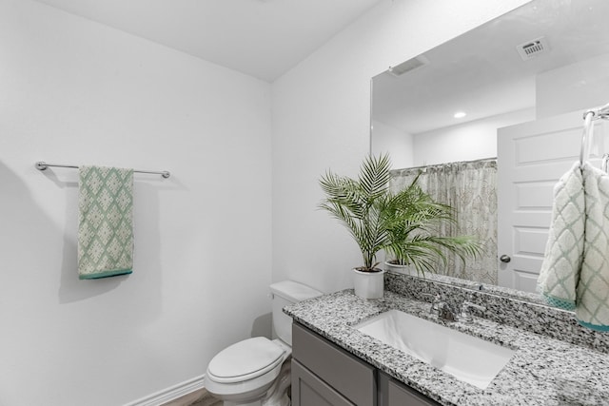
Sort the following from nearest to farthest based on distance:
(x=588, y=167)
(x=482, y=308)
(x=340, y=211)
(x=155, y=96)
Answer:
(x=588, y=167)
(x=482, y=308)
(x=340, y=211)
(x=155, y=96)

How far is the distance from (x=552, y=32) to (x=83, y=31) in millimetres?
2294

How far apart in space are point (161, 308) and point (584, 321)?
208 cm

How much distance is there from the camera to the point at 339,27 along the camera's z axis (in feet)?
5.61

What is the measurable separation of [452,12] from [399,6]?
305 mm

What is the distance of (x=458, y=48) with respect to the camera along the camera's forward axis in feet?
3.98

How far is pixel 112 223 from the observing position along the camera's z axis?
63.2 inches

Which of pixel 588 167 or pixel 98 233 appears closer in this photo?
pixel 588 167

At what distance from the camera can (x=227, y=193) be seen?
2176 millimetres

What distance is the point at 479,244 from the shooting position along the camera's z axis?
1.14 metres

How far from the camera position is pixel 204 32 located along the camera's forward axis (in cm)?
176

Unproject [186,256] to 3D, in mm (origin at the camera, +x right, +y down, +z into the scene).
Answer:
(-846, 380, 1979)

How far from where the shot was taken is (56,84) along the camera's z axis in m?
1.55

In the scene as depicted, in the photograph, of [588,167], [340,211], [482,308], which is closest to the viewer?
[588,167]

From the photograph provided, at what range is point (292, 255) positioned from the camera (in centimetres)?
216

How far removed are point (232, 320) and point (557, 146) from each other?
7.16 ft

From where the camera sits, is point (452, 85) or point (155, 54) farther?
point (155, 54)

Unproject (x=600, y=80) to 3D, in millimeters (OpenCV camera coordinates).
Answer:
(952, -394, 891)

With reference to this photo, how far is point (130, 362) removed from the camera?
5.74 feet

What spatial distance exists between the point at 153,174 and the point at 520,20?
6.71 feet

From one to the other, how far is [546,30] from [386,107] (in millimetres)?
667

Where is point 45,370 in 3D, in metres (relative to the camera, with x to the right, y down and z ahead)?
(-1.40, 0.91, 1.50)

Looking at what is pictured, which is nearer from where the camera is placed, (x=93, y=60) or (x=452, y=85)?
(x=452, y=85)
